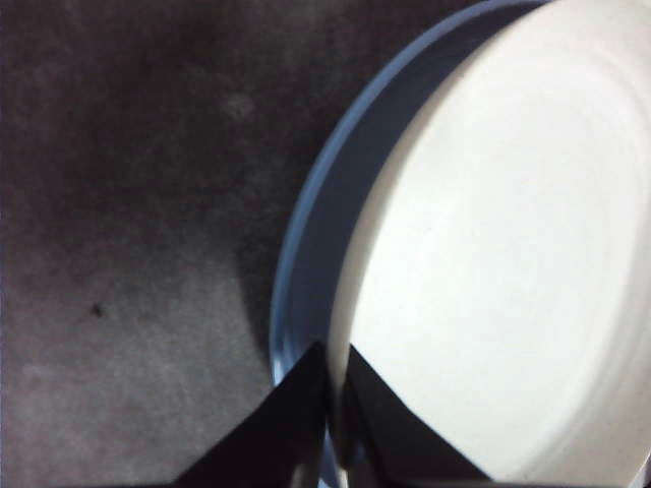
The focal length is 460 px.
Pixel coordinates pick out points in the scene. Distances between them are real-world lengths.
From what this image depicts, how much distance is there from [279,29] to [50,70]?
0.06 m

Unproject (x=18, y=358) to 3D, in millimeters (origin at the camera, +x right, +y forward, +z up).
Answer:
(-83, 122, -30)

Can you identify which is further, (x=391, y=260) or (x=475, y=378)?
(x=475, y=378)

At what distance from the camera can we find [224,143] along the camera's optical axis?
5.32 inches

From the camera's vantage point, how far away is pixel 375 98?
0.482 ft

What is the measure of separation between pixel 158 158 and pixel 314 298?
5.9 cm

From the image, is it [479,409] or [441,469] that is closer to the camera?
[441,469]

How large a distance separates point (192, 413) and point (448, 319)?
3.51 inches

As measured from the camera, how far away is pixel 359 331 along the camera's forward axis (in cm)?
12.4

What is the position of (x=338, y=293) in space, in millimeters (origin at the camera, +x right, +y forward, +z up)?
(1, 88, -9)

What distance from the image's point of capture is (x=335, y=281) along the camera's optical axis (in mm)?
132

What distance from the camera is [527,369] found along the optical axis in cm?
18.9

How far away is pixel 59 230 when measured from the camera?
0.393 feet

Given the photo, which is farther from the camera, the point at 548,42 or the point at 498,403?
the point at 498,403

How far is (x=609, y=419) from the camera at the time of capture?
208 millimetres

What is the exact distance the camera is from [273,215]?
0.488 ft

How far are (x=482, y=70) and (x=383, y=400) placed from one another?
0.08 meters
